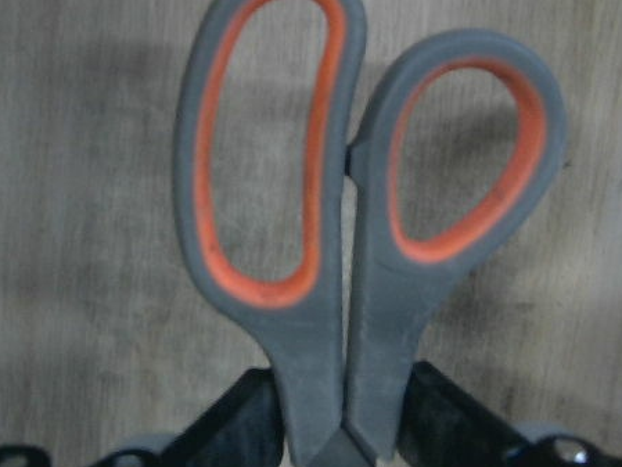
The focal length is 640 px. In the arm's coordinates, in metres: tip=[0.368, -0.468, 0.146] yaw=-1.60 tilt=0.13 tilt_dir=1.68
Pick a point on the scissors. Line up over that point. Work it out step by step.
Scissors: pixel (315, 363)
Going straight down, the gripper lands at: (335, 387)
Error right in the image ≈ -0.002 m
Error up in the image ≈ 0.016 m
Image right, in the arm's axes = (cos(yaw), sin(yaw)) = (cos(-1.60), sin(-1.60)) = (-0.029, -1.000)
Image up, in the arm's axes = (-sin(yaw), cos(yaw)) = (1.000, -0.029)
Move = error right × image right + error up × image up = -0.002 × (-0.029, -1.000) + 0.016 × (1.000, -0.029) = (0.016, 0.002) m
Goal = tip + move = (0.368, -0.468) + (0.016, 0.002) = (0.384, -0.466) m
Length of the move = √(0.016² + 0.002²) = 0.016 m
Lined up already (within 0.02 m)? 0.016 < 0.02, so yes
